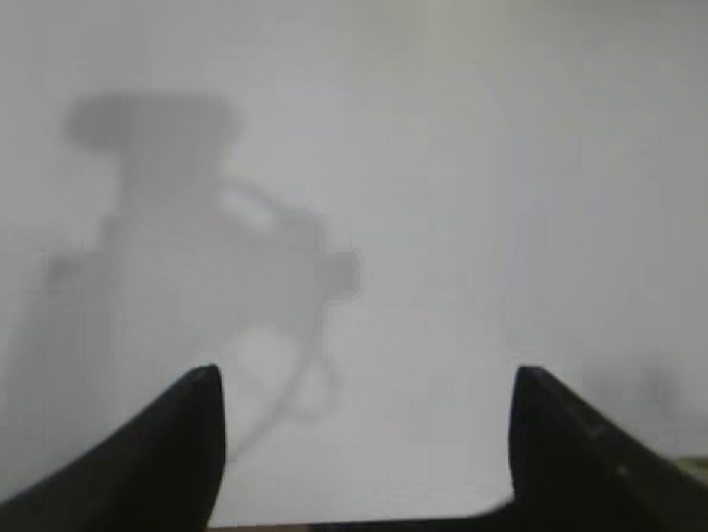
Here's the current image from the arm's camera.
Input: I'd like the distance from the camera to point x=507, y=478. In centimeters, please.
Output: 28.4cm
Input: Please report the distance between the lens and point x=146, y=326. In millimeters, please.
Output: 289mm
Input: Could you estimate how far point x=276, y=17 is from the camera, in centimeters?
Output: 30.9cm
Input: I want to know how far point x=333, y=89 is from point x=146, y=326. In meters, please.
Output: 0.152m
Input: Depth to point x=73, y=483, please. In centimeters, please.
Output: 7.8cm
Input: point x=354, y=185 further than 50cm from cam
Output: no
